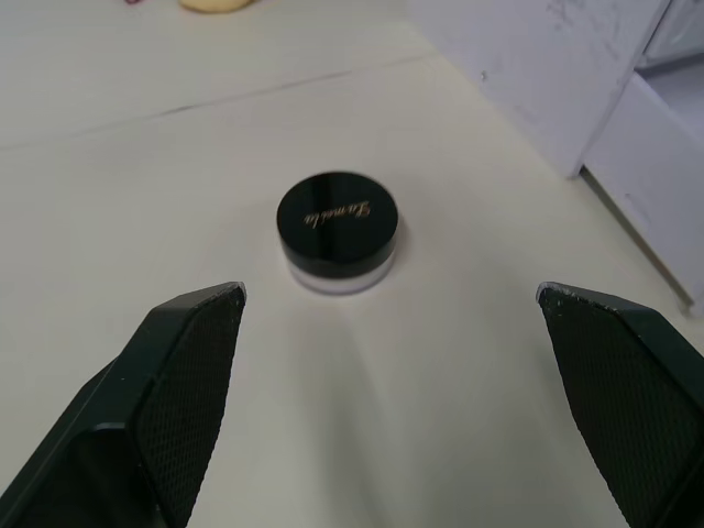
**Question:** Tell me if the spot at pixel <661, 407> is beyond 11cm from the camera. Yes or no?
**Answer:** No

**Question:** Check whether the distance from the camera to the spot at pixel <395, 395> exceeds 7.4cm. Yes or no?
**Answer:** Yes

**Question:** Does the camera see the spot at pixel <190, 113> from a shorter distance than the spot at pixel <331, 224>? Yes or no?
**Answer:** No

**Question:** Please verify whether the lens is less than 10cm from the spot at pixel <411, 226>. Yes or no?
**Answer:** No

